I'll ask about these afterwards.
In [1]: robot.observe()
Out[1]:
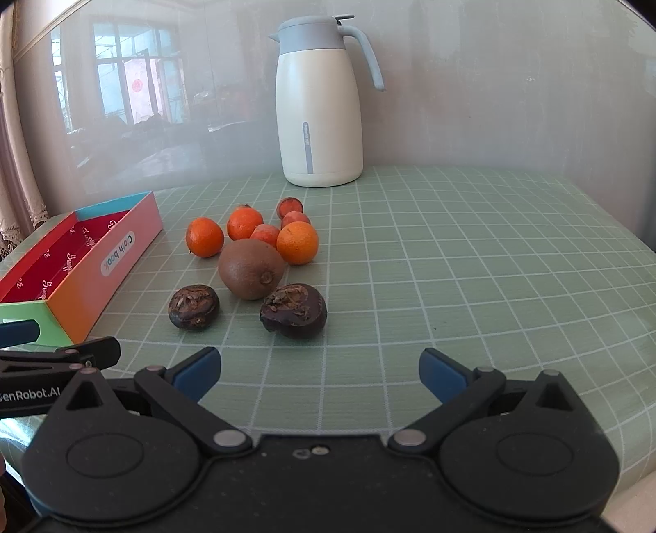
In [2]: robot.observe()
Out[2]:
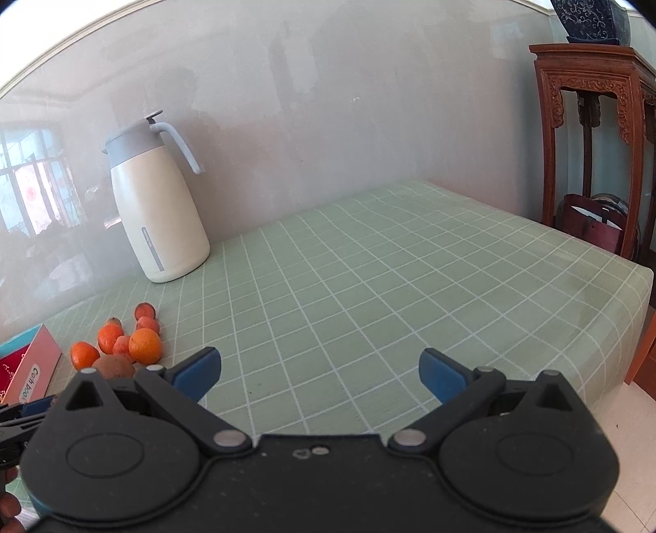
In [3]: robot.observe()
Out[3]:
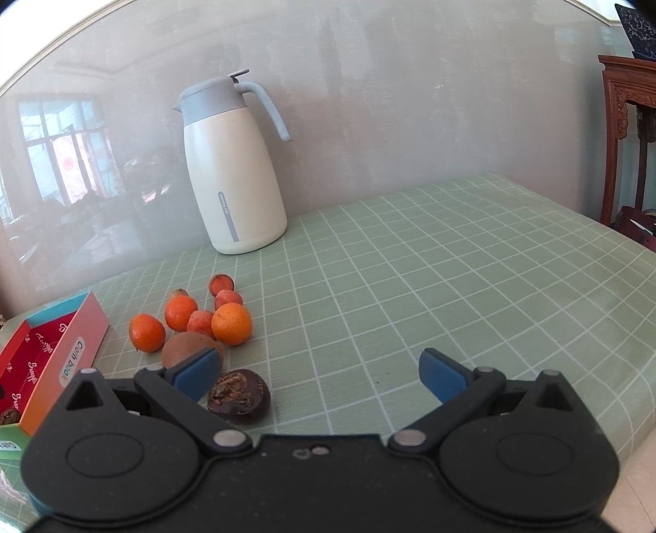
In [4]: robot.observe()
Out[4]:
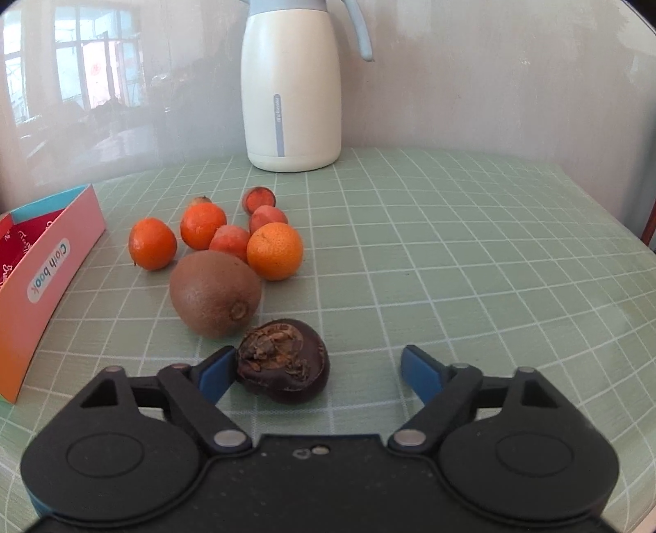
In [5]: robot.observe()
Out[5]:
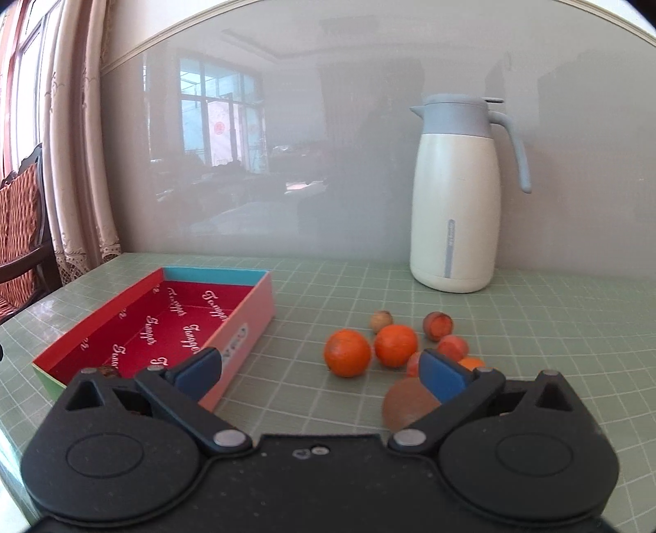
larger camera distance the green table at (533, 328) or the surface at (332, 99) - the surface at (332, 99)
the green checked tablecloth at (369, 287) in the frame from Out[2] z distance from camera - 13 inches
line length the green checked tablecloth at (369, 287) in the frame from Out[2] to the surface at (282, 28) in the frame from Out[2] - 21 inches
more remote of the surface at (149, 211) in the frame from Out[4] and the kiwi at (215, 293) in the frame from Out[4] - the surface at (149, 211) in the frame from Out[4]
